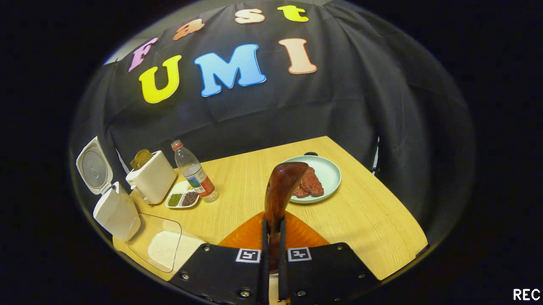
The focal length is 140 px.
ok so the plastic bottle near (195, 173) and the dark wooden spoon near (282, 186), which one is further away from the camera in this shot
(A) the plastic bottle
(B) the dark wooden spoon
(A)
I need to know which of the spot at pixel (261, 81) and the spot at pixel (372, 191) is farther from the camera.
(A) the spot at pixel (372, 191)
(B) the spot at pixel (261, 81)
(B)
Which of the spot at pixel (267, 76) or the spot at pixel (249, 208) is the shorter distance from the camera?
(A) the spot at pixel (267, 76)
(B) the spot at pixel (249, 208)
(B)
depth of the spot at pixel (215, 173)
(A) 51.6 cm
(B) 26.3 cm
(A)
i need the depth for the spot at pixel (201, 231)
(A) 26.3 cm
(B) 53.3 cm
(A)
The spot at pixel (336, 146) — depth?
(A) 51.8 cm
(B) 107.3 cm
(A)
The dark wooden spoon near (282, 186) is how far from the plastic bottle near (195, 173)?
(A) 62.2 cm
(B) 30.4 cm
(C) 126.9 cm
(B)
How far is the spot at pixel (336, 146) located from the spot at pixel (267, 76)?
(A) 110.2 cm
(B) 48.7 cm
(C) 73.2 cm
(B)
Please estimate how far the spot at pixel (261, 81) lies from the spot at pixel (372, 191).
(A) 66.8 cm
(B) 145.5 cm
(A)
